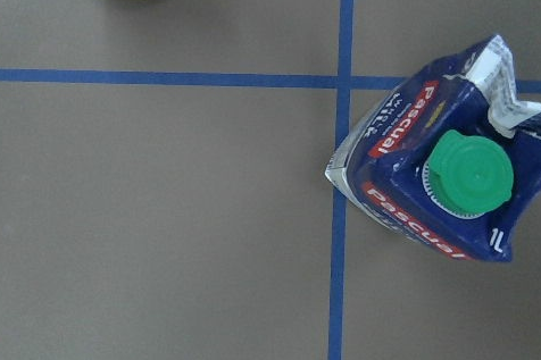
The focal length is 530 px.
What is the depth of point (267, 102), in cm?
40.8
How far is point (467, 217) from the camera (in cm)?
21.3
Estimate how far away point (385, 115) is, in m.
0.276
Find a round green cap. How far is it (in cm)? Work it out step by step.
Position in the image: (472, 170)
Edges: (430, 171), (513, 171)
Apparent size = 513 - 430 = 83 px
Real size ~ 3.3 cm
Depth = focal length * real size / apparent size = 530 * 3.3 / 83 = 21.1 cm
